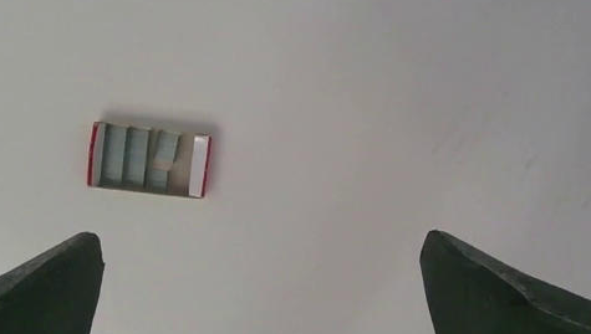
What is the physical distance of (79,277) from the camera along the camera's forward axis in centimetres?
12.7

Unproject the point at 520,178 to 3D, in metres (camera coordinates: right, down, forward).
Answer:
(0.144, 0.007, 0.351)

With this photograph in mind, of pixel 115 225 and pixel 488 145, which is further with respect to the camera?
pixel 488 145

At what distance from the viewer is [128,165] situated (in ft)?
1.012

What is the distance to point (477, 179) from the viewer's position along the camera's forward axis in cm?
34.6

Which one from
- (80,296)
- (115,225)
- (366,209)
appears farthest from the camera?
(366,209)

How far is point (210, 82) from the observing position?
31.8 centimetres

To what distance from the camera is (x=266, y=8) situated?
32.2 cm

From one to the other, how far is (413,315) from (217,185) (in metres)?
0.150

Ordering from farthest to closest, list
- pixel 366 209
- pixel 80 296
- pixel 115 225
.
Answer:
pixel 366 209 → pixel 115 225 → pixel 80 296

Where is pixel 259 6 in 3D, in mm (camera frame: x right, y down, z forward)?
(-22, -96, 321)

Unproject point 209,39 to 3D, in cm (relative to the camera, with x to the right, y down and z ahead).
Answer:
(-5.1, -7.6, 31.7)

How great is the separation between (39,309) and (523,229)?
318 millimetres

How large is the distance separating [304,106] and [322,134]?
0.068 feet

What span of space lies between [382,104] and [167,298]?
177mm

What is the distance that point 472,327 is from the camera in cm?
11.5

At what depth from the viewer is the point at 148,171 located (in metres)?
0.311

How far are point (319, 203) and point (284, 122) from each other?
54mm

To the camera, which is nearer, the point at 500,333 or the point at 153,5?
the point at 500,333

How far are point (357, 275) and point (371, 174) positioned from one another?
0.063m

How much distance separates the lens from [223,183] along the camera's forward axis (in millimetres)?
320

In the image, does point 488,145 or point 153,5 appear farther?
point 488,145

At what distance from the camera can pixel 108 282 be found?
31.1cm
